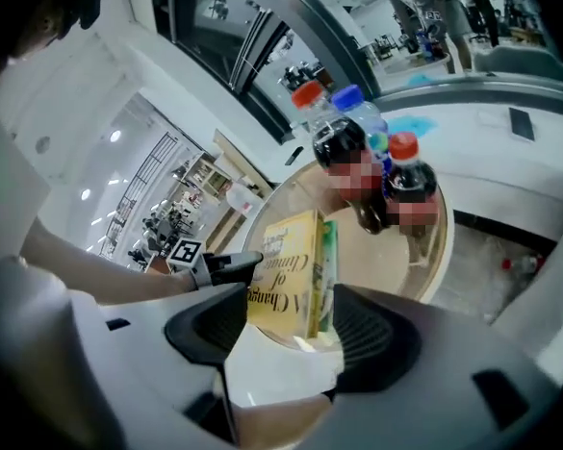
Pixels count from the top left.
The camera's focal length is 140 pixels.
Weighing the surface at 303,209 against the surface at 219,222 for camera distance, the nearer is the surface at 303,209.
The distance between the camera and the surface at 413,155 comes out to 3.5 inches.
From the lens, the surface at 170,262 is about 9.4 inches away.
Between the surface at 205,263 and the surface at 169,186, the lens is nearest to the surface at 205,263.
